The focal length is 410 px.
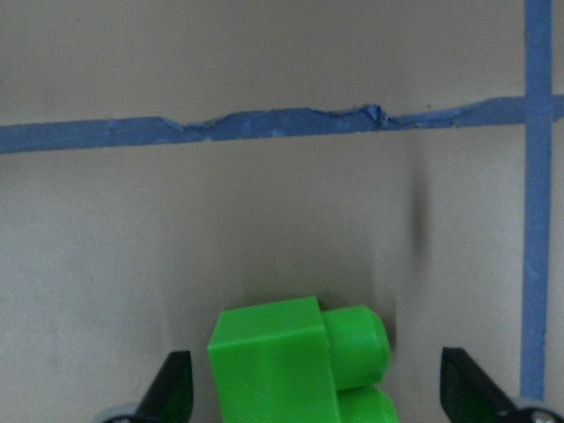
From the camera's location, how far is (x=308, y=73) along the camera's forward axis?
0.15 m

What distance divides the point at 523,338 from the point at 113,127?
17.9 centimetres

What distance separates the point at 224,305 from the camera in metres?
0.16

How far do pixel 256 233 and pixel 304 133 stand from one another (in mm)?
42

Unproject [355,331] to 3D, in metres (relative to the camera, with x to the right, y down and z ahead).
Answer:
(0.024, 0.040, 0.137)

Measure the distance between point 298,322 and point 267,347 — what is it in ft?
0.04

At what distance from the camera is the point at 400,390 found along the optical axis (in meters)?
0.17

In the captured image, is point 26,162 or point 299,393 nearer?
point 299,393

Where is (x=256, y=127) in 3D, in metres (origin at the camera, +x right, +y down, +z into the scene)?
(-0.010, -0.031, 0.152)

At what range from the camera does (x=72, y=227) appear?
0.16 meters

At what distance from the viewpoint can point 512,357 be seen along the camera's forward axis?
16.4 centimetres

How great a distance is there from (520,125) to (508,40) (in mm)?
31

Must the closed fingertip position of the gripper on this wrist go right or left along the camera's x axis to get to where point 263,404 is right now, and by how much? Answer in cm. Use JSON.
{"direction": "left", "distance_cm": 1.8}

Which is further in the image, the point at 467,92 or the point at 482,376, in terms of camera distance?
the point at 467,92

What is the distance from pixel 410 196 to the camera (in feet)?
0.51

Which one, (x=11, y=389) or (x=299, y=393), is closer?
(x=299, y=393)

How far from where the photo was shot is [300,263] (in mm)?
159

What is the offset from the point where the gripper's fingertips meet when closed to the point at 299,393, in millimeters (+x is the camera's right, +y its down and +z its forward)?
(-7, 0, -29)

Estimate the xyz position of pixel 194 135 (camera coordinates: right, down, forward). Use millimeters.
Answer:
(-33, -28, 152)

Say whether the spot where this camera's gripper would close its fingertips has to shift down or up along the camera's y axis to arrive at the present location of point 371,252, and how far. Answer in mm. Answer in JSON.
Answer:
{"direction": "up", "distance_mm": 42}

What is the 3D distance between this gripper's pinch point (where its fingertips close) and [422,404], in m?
0.05

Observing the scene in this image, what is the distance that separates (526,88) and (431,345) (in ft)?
0.34

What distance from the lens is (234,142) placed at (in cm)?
15.3

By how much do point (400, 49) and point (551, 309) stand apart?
0.12 meters

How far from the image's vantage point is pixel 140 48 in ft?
0.49
